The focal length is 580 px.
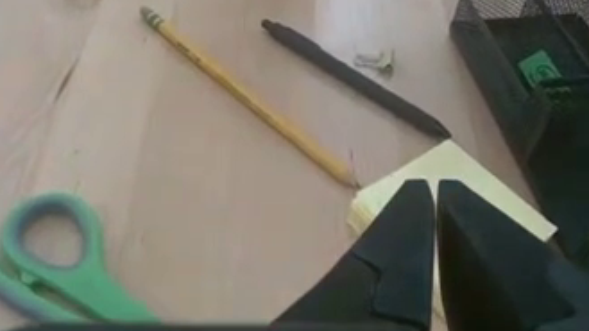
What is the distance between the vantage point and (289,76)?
36.2cm

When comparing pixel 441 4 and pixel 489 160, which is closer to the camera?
pixel 489 160

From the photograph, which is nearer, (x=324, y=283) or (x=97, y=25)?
(x=324, y=283)

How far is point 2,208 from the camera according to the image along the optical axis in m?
0.299

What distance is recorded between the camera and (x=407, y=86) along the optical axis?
0.361 meters

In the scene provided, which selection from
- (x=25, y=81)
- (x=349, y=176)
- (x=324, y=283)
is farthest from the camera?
(x=25, y=81)

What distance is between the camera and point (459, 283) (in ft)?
0.285

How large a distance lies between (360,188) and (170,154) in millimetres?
103

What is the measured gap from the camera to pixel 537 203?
0.310 meters

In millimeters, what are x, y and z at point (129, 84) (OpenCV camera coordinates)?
(-95, -48, 352)

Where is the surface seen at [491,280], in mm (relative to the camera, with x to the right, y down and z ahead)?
(24, 14, 71)

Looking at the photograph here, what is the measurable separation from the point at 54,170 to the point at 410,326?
0.288 meters

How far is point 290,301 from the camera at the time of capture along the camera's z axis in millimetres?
274

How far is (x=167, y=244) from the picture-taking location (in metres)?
0.289

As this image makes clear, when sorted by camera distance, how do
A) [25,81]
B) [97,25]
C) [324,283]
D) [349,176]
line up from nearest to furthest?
[324,283]
[349,176]
[25,81]
[97,25]

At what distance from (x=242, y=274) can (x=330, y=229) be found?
0.158 feet

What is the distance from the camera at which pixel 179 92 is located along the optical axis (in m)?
0.350

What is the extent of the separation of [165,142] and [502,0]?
0.239 meters

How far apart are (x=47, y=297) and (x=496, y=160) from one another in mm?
236

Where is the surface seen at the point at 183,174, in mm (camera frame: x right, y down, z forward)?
(-56, 4, 314)

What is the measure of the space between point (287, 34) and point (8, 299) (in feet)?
0.695

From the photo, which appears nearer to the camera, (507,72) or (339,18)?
(507,72)

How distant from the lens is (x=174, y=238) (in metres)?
0.291
